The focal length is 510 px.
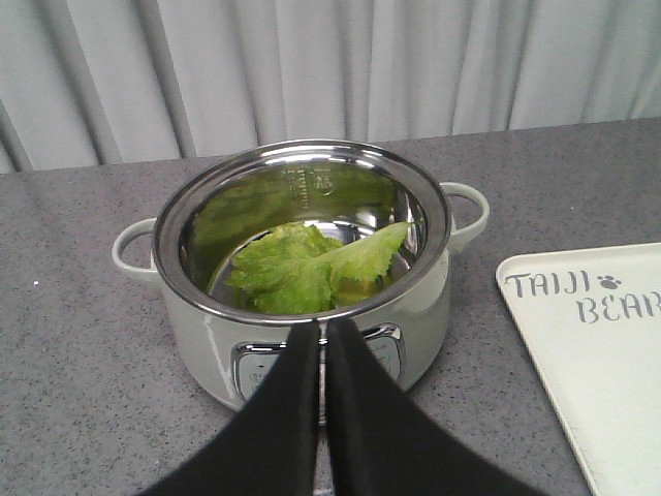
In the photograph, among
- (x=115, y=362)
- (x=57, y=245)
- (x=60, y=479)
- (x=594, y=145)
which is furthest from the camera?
(x=594, y=145)

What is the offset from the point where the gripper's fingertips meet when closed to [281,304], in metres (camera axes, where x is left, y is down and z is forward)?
(0.031, 0.034, 0.302)

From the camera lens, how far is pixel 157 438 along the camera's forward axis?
415mm

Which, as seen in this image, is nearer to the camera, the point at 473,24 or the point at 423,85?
the point at 473,24

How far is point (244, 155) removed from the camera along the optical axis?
0.49 meters

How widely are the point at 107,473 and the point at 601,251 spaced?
0.50 metres

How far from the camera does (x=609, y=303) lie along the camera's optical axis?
0.48 m

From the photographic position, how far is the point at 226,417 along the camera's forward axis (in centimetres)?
42.2

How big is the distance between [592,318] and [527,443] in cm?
14.6

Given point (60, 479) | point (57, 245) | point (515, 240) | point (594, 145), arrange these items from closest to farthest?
1. point (60, 479)
2. point (515, 240)
3. point (57, 245)
4. point (594, 145)

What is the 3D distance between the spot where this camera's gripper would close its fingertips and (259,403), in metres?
0.04

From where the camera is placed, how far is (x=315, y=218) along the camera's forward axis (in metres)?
0.52

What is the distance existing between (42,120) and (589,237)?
730 millimetres

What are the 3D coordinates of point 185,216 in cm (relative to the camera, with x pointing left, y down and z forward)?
(11.3, -0.9, 43.3)

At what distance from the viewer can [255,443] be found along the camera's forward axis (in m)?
0.07

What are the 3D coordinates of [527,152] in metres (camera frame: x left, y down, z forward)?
(-0.289, -0.103, 0.709)

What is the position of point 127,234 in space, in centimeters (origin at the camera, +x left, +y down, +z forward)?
(15.6, 0.6, 41.8)

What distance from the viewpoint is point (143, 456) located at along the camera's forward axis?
40.5 cm

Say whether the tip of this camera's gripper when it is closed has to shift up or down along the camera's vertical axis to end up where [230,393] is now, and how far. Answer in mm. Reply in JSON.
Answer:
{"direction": "down", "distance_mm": 90}

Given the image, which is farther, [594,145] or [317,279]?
[594,145]

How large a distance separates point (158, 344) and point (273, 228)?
0.16 m

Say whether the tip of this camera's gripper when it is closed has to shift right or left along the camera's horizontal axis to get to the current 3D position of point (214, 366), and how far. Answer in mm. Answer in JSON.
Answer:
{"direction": "left", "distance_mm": 74}

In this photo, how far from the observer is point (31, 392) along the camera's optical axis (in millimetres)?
461

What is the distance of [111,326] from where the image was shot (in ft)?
1.69

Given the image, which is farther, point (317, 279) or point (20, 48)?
point (20, 48)

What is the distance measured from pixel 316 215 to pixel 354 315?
0.684ft

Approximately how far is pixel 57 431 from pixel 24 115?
490 millimetres
